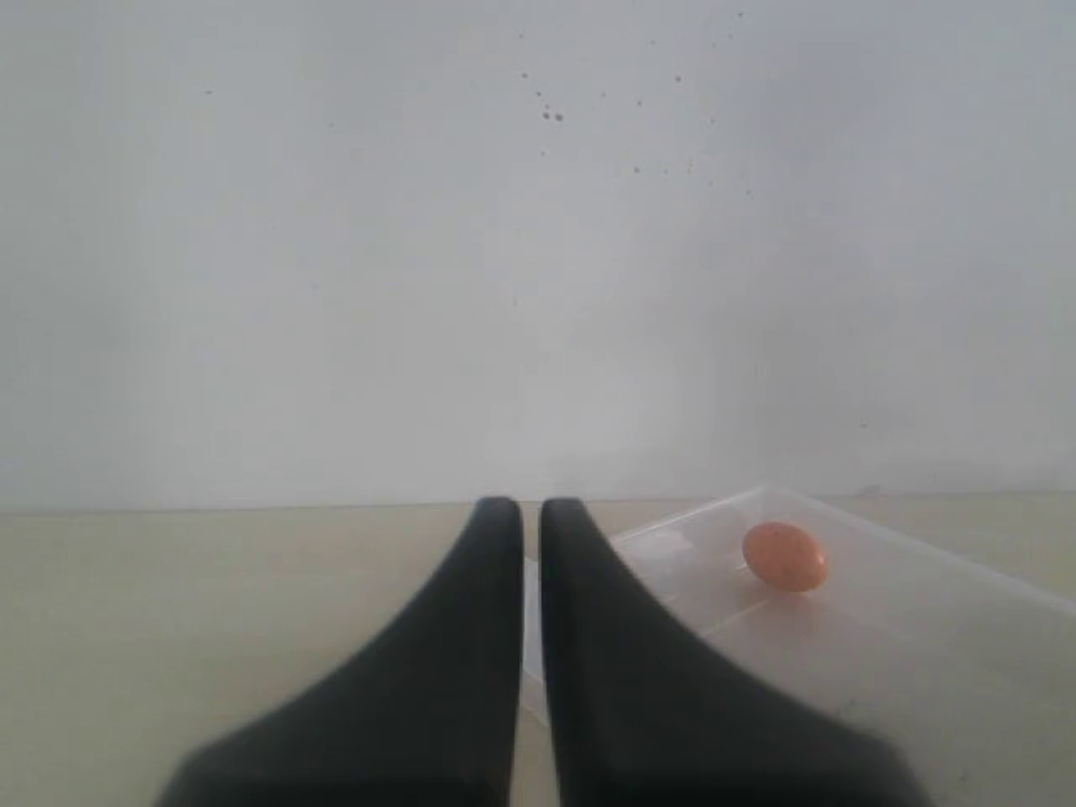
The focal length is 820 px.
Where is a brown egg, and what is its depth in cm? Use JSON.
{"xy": [782, 553], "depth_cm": 54.4}
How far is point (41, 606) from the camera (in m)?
0.55
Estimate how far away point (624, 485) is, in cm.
74.4
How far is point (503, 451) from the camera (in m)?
0.72
